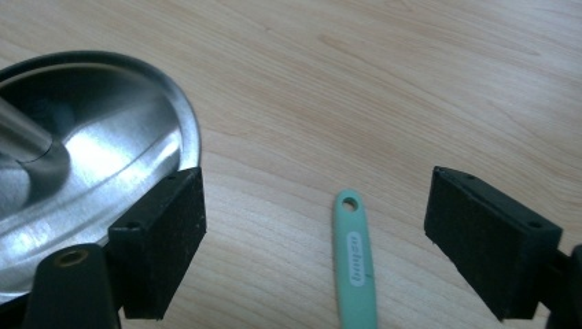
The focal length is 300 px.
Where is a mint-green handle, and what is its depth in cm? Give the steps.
Location: (354, 266)
Edge pixels: (335, 261), (371, 257)
Span in the image = √((371 - 335)² + (261 - 257)²) = 36 px
Physical span ≈ 1.7 cm
Depth = focal length × physical span / span in the image = 300 × 1.7 / 36 = 14.2 cm
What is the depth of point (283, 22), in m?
0.205
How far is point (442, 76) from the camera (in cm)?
19.3
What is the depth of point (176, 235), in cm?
7.7
